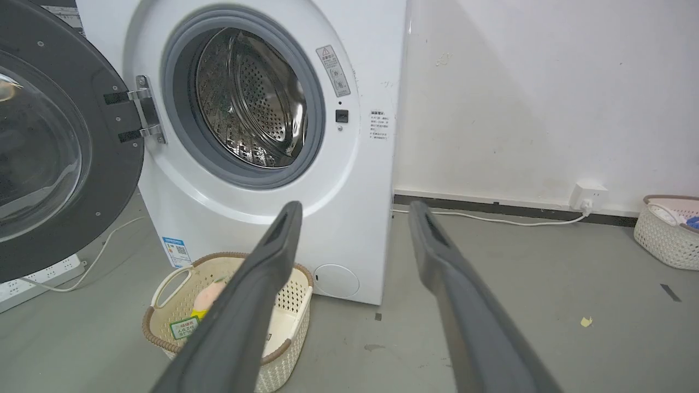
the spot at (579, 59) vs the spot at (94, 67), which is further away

spot at (579, 59)

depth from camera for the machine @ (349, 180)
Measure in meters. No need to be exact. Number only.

0.50

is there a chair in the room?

no, there isn't one

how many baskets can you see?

there are two baskets in view.

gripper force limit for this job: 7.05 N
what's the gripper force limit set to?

7.05 N

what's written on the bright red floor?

the floor is actually grey, not bright red, and no writing can be seen on it.

